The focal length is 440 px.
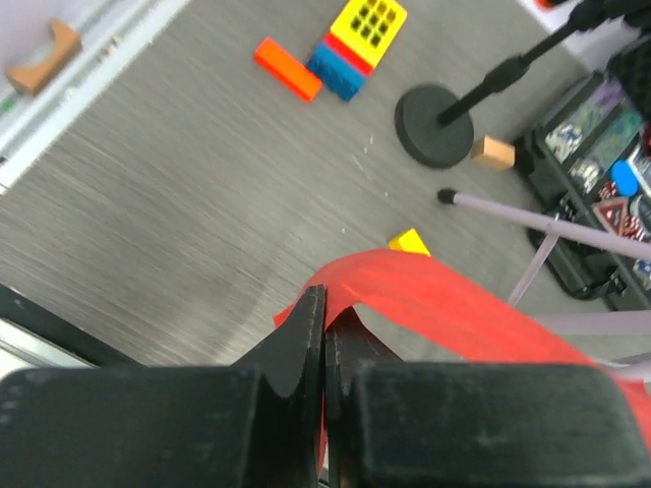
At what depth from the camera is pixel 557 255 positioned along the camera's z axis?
1.871 ft

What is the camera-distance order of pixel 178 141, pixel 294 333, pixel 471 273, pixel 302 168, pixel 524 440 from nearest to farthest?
pixel 524 440
pixel 294 333
pixel 178 141
pixel 302 168
pixel 471 273

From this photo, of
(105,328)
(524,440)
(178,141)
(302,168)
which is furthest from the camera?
(302,168)

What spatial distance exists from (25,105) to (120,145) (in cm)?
9.1

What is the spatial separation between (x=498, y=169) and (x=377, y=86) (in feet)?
0.649

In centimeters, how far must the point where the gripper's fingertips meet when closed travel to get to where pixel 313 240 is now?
31.7

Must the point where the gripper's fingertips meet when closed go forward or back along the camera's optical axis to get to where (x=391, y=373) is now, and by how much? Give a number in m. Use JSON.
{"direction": "back", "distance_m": 0.116}

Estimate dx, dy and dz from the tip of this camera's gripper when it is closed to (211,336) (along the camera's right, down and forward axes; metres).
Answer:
(-0.105, 0.067, 0.261)

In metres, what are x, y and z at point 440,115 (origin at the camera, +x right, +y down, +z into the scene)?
(0.139, -0.155, 0.526)

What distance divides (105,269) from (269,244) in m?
0.151

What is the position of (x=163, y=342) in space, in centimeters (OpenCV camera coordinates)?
(-14.5, 8.8, 39.4)

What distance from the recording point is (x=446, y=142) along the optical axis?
1.761 ft

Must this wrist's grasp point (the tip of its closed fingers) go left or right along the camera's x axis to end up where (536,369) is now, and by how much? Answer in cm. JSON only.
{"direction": "right", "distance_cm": 1.8}

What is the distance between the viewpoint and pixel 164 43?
0.442m

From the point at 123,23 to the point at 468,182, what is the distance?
1.410 ft

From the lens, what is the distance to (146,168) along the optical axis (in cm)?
41.4

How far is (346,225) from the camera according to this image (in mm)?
484

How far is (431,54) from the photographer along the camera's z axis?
0.576 metres

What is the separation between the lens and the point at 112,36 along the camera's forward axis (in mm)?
437

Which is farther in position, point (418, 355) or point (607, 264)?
point (607, 264)

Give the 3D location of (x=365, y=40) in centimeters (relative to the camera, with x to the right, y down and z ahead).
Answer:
(4.6, -23.1, 49.6)

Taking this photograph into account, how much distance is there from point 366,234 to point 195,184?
189 millimetres

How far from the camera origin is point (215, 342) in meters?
0.410

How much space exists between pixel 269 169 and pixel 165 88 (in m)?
0.127

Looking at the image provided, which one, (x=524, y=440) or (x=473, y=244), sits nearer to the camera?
(x=524, y=440)

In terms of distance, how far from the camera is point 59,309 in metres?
0.368

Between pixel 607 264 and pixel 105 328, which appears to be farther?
pixel 607 264
